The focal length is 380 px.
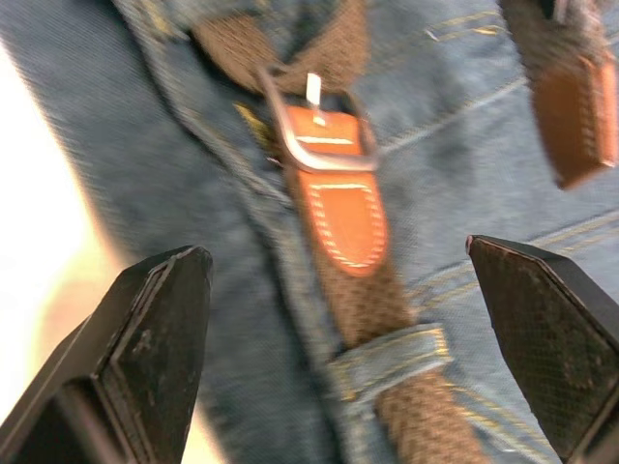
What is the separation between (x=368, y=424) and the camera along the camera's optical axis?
0.367ft

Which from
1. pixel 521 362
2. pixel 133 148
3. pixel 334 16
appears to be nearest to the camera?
pixel 521 362

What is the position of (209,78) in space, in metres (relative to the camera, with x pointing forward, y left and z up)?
(0.137, 0.036, 0.054)

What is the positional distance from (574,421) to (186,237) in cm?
10.8

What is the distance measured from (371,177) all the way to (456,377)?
0.076 m

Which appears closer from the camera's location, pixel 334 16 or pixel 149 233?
pixel 149 233

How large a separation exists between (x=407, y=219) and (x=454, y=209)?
25mm

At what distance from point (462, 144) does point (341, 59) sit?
70 mm

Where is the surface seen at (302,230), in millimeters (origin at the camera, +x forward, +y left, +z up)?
(126, 2, -1)

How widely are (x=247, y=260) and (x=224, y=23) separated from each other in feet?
0.286

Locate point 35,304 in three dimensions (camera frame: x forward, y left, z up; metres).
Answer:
(0.113, 0.082, -0.023)

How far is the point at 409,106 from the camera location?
0.554 feet

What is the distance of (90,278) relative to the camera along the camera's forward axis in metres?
0.119

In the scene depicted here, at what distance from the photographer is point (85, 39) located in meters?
0.133

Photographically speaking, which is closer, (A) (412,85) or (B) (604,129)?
(B) (604,129)

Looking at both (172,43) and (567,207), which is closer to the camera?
(172,43)

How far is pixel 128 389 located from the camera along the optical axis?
0.057 metres

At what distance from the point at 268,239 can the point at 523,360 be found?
0.079 m

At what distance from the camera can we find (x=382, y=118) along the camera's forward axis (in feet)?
0.530

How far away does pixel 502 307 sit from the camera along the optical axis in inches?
3.41

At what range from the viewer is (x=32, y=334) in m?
0.110

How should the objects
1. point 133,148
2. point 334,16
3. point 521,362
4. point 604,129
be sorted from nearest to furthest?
point 521,362
point 604,129
point 133,148
point 334,16

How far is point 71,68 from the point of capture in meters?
0.130
